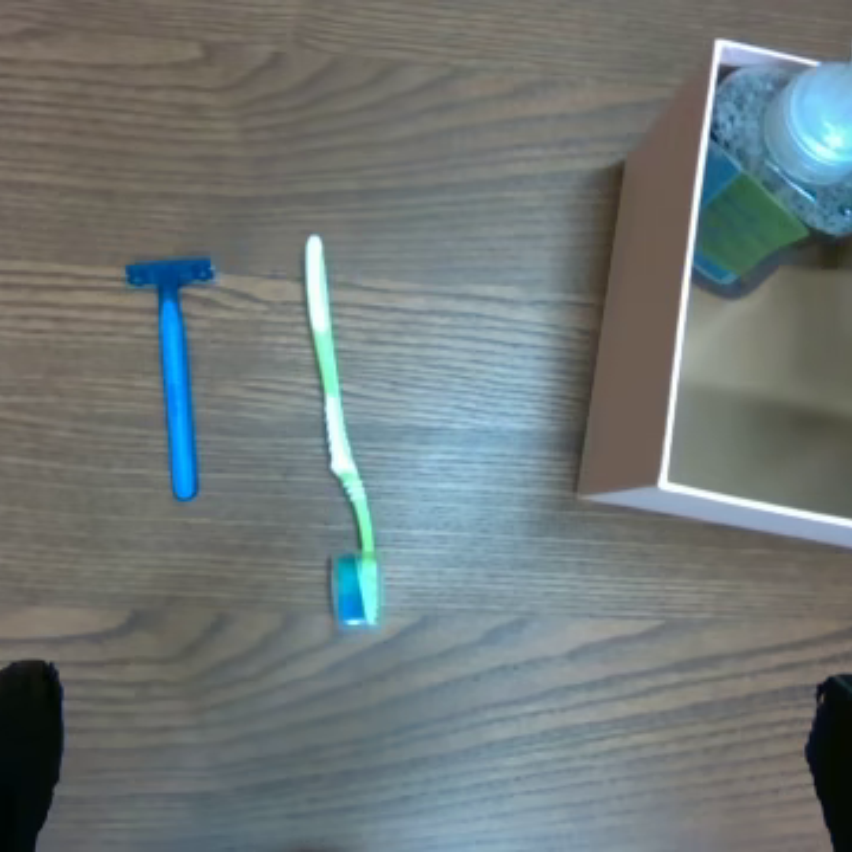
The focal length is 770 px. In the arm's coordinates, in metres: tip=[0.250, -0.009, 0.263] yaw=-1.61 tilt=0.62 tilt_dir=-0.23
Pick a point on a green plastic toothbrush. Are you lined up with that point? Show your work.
Green plastic toothbrush: at (356, 569)
Spot straight below the gripper: (362, 585)
Gap right in the picture ~ -0.003 m
Gap up in the picture ~ 0.008 m
Picture right, in the arm's axes = (cos(yaw), sin(yaw)) = (cos(-1.61), sin(-1.61)) = (-0.039, -0.999)
Picture up, in the arm's axes = (-sin(yaw), cos(yaw)) = (0.999, -0.039)
Move = gap right * picture right + gap up * picture up = -0.003 * (-0.039, -0.999) + 0.008 * (0.999, -0.039) = (0.008, 0.003) m
Goal = tip + move = (0.250, -0.009) + (0.008, 0.003) = (0.258, -0.006) m
Length of the move = sqrt(0.008**2 + 0.003**2) = 0.009 m
Lined up (within 0.02 m)? 0.009 < 0.02, so yes
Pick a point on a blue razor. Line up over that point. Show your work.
Blue razor: at (166, 275)
Spot straight below the gripper: (362, 585)
Gap right in the picture ~ -0.097 m
Gap up in the picture ~ 0.144 m
Picture right, in the arm's axes = (cos(yaw), sin(yaw)) = (cos(-1.61), sin(-1.61)) = (-0.039, -0.999)
Picture up, in the arm's axes = (-sin(yaw), cos(yaw)) = (0.999, -0.039)
Move = gap right * picture right + gap up * picture up = -0.097 * (-0.039, -0.999) + 0.144 * (0.999, -0.039) = (0.148, 0.091) m
Goal = tip + move = (0.250, -0.009) + (0.148, 0.091) = (0.398, 0.082) m
Length of the move = sqrt(0.148**2 + 0.091**2) = 0.174 m
Lined up before moving (within 0.02 m)? 0.174 >= 0.02, so no
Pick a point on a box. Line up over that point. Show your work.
Box: at (786, 427)
Spot straight below the gripper: (362, 585)
Gap right in the picture ~ 0.219 m
Gap up in the picture ~ 0.081 m
Picture right, in the arm's axes = (cos(yaw), sin(yaw)) = (cos(-1.61), sin(-1.61)) = (-0.039, -0.999)
Picture up, in the arm's axes = (-sin(yaw), cos(yaw)) = (0.999, -0.039)
Move = gap right * picture right + gap up * picture up = 0.219 * (-0.039, -0.999) + 0.081 * (0.999, -0.039) = (0.072, -0.222) m
Goal = tip + move = (0.250, -0.009) + (0.072, -0.222) = (0.322, -0.231) m
Length of the move = sqrt(0.072**2 + (-0.222)**2) = 0.233 m
Lined up before moving (within 0.02 m)? 0.233 >= 0.02, so no
